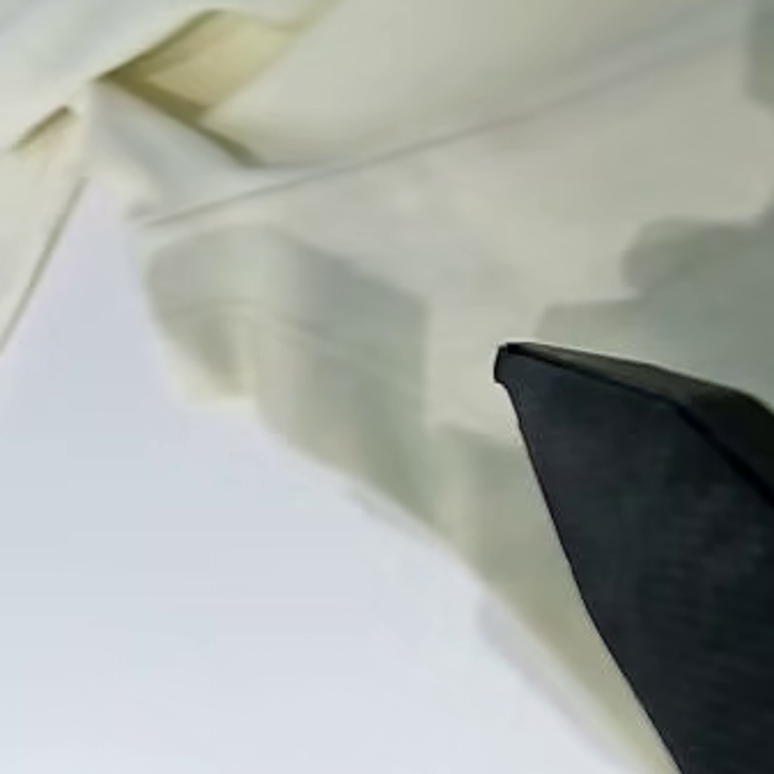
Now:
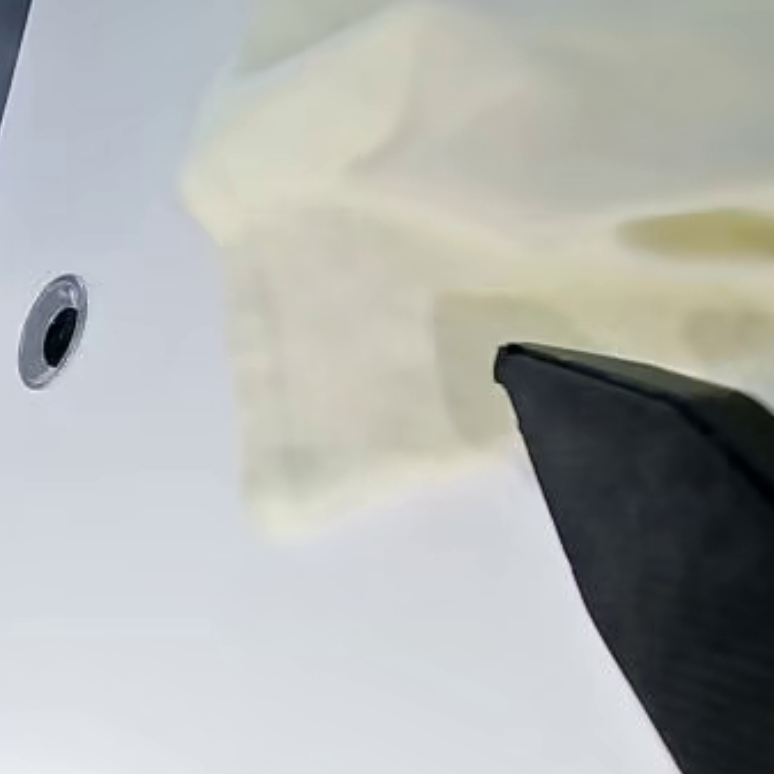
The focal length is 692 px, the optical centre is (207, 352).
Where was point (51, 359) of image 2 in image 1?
out of view
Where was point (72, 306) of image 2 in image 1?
out of view
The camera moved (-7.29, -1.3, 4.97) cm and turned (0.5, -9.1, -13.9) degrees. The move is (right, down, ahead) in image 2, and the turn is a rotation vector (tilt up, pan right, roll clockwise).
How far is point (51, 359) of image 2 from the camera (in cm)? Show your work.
Same point in image 1: out of view, so can't triangulate
Estimated depth ~ 36.6 cm
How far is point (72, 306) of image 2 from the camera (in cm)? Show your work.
Same point in image 1: out of view, so can't triangulate
Estimated depth ~ 37.1 cm
